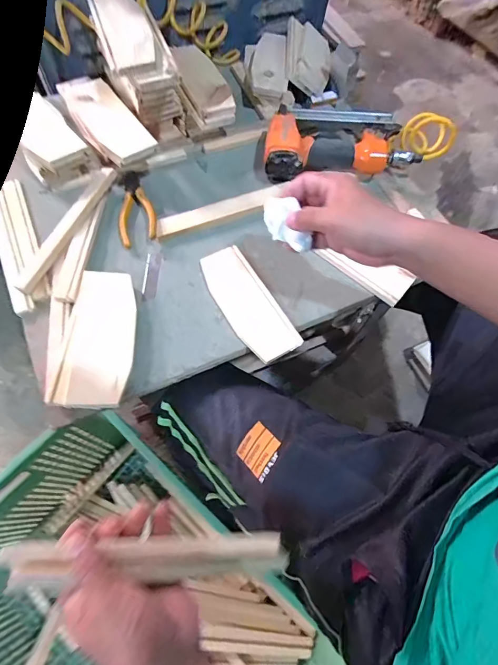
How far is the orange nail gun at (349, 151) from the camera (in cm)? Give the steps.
Opposite edges: (263, 170), (422, 157)
True size ≈ 27.6 cm
Apparent size = √((422 - 263)² + (170 - 157)²) = 160 px
Focal length ≈ 360 px
Depth = focal length · true size / apparent size = 360 · 27.6 / 160 = 62.1 cm
